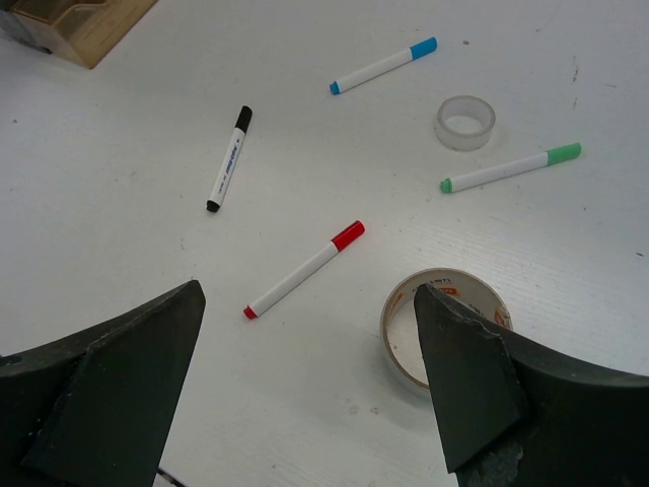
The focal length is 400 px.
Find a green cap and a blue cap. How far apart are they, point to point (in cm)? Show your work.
Green cap: pixel (566, 152), depth ≈ 34.1 cm
Blue cap: pixel (424, 48), depth ≈ 41.5 cm
Offset in the image plane ≈ 16.5 cm
Depth offset = 41.5 - 34.1 = 7.4 cm
Distance = √(offset in the image plane² + depth offset²) = √(16.5² + 7.4²) = 18.1 cm
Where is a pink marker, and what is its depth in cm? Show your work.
Position in the image: (355, 230)
Opposite edges: (246, 317), (362, 224)
Size in pixels = √((362 - 246)² + (317 - 224)²) = 149 px
True size ≈ 12.3 cm
Depth = focal length · true size / size in pixels = 400 · 12.3 / 149 = 33.0 cm
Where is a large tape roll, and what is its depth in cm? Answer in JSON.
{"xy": [474, 293], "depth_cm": 28.8}
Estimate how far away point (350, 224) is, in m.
0.351
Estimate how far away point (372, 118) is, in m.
0.396
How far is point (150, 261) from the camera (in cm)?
36.7
